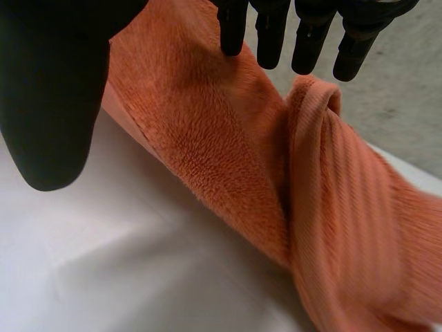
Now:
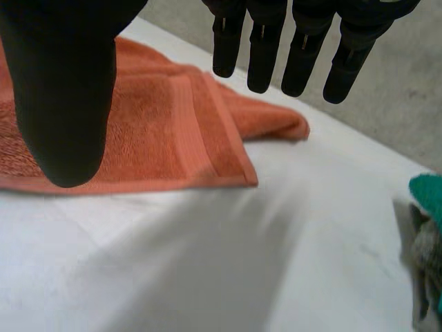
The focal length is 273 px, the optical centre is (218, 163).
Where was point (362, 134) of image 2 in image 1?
out of view
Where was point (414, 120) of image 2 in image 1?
out of view
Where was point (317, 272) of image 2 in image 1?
out of view
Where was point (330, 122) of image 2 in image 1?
[417, 173]
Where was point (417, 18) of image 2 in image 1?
out of view
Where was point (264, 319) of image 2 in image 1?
out of view
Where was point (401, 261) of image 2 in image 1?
out of view
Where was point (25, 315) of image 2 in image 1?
out of view
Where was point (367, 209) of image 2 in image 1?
out of view
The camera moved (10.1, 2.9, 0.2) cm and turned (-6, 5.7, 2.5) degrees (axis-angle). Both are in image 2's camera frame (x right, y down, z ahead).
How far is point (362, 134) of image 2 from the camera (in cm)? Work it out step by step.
Match in image 1: out of view, so can't triangulate
Depth ≈ 56.4 cm
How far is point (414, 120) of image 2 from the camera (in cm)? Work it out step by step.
Match in image 1: out of view, so can't triangulate
Depth ≈ 51.4 cm
